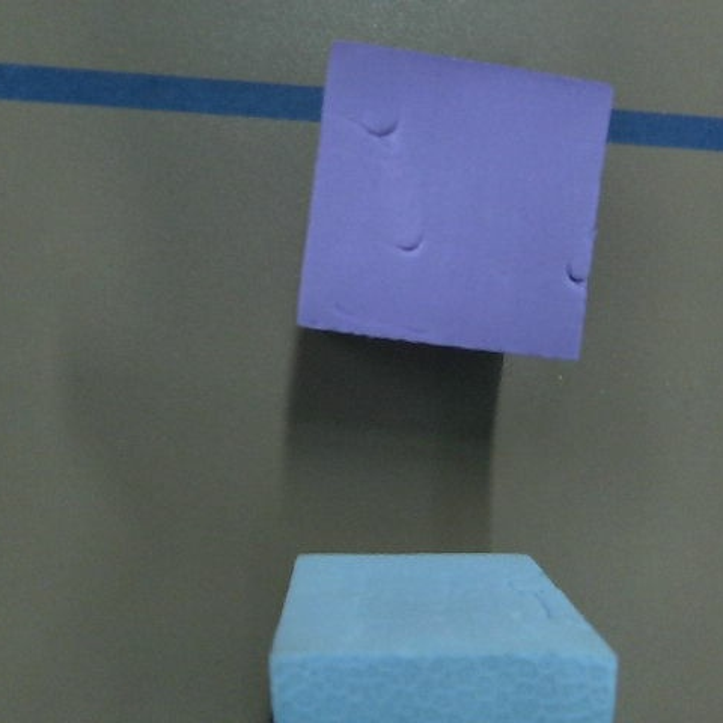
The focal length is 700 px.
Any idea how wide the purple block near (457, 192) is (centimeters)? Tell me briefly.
6.0 cm
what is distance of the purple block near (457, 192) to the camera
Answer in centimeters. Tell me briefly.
Close to 14.7 cm.
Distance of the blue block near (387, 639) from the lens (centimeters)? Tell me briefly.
Close to 12.4 cm.
